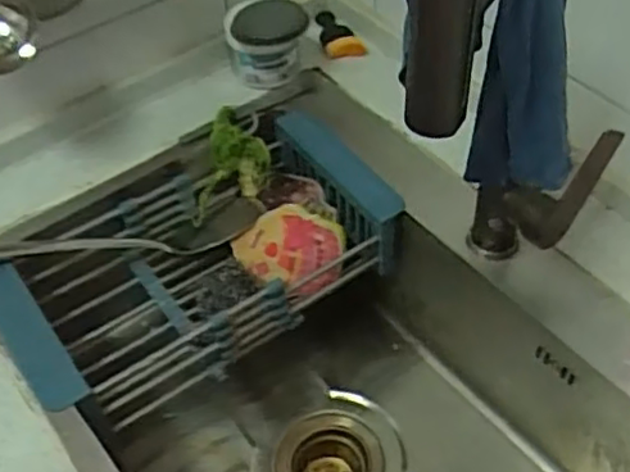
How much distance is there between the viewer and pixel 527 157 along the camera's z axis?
0.494 meters

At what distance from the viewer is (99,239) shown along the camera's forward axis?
78.5cm

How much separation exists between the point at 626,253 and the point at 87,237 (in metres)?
0.522

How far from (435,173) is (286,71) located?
0.695 feet

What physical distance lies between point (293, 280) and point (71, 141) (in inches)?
11.22

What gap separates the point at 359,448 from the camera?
0.836 meters

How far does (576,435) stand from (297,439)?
0.961 ft

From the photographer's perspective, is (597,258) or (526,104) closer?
(526,104)

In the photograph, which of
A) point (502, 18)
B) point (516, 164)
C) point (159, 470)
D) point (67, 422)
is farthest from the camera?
point (159, 470)

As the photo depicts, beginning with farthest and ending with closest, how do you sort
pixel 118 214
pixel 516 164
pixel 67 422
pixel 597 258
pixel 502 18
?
pixel 118 214 > pixel 597 258 > pixel 67 422 > pixel 516 164 > pixel 502 18

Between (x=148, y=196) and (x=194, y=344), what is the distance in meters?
0.172

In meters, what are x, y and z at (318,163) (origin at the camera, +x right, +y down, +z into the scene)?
(0.005, -0.076, 0.823)

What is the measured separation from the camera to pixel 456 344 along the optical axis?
0.853 metres

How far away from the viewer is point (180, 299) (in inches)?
31.92

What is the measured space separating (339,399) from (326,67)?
38.9cm

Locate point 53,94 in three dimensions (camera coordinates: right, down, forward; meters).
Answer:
(-0.268, -0.146, 0.828)

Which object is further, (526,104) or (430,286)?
(430,286)

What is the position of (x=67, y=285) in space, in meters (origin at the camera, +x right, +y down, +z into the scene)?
(-0.258, 0.052, 0.840)

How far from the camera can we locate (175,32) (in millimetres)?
874

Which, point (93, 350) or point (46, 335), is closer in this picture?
point (46, 335)

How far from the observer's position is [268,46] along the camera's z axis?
0.839 meters

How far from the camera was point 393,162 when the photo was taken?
0.881 meters

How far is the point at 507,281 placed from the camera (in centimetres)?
79.7
